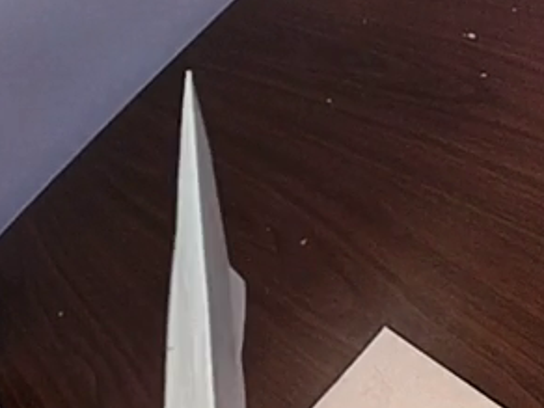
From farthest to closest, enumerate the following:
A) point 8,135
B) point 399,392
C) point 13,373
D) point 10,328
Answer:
point 8,135, point 10,328, point 13,373, point 399,392

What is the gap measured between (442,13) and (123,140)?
37.0cm

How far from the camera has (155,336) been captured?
0.488m

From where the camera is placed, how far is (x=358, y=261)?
0.444 meters

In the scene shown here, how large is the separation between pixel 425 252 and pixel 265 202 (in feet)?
0.513

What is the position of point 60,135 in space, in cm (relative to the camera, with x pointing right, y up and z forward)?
(-26.5, 8.6, 76.0)

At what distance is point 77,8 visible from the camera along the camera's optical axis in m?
0.718

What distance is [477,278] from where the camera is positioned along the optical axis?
0.388 metres

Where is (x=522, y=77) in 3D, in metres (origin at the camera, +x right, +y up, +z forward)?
(0.200, 0.097, 0.470)

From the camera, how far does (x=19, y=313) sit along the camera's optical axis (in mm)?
590

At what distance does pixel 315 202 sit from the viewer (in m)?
0.499

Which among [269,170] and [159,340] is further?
[269,170]

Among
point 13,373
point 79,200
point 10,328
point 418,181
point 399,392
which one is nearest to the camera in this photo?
point 399,392

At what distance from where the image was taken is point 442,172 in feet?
1.493

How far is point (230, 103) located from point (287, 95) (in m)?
0.070

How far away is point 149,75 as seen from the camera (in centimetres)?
80.6

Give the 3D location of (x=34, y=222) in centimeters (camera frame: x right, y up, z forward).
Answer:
(-26.8, -2.3, 68.2)

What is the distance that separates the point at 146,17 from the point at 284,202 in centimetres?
39.2

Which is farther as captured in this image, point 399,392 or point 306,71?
point 306,71

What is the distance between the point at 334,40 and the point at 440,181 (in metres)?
0.234

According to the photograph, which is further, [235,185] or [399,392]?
[235,185]

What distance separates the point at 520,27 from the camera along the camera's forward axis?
1.655 feet

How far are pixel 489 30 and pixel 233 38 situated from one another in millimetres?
314
